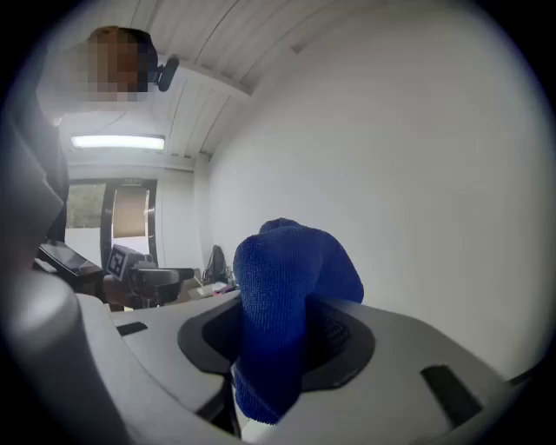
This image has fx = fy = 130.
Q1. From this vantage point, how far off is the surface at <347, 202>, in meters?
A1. It's roughly 0.50 meters from the lens.

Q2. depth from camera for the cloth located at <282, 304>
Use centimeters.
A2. Close to 7 centimeters.

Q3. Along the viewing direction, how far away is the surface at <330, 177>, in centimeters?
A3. 55 centimeters.

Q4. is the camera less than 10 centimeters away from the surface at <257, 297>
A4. yes

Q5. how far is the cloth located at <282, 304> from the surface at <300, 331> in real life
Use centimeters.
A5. The distance is about 2 centimeters.

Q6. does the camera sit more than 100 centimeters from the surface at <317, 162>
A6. no

